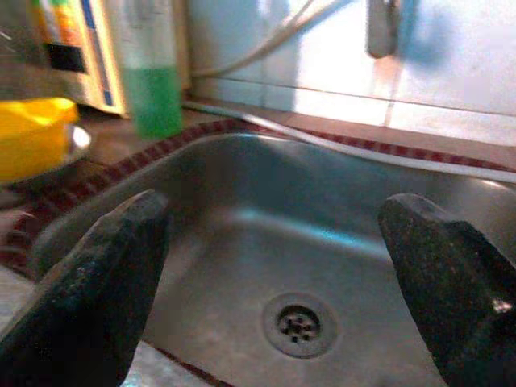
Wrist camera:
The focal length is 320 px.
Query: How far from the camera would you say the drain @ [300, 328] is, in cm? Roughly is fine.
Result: Maybe 36 cm.
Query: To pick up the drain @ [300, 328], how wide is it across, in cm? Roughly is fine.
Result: I'd estimate 8 cm.
